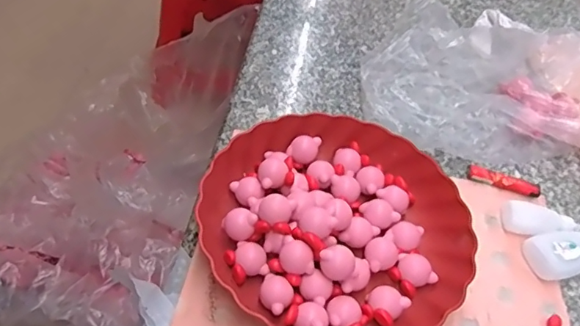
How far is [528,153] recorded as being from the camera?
59.0 cm

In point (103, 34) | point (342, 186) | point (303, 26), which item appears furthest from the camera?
point (103, 34)

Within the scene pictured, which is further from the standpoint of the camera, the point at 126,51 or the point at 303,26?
the point at 126,51

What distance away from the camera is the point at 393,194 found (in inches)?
19.35

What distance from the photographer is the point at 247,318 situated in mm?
414

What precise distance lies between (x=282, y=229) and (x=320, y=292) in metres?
0.06

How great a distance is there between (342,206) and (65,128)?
0.85 meters

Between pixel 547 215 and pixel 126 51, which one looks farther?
pixel 126 51

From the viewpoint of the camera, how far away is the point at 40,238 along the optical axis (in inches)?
37.22

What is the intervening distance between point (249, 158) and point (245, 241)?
0.10 metres

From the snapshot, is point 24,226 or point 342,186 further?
point 24,226

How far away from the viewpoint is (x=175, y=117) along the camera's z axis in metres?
1.12

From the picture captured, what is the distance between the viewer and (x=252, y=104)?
0.58m

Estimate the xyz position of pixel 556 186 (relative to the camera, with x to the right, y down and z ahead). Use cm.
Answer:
(29.5, 2.7, 56.8)

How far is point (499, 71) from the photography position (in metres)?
0.65

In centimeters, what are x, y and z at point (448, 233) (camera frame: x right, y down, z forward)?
(14.7, 6.7, 46.5)

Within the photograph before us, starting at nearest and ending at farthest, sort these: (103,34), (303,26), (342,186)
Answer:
(342,186) → (303,26) → (103,34)

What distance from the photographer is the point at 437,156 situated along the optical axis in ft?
1.86

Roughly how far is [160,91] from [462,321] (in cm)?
85.1

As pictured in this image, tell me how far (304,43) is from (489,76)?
0.24m

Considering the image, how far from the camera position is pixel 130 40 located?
5.585ft

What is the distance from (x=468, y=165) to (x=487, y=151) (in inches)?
1.33

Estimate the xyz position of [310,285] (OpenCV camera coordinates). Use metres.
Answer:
(0.017, 0.105, 0.414)
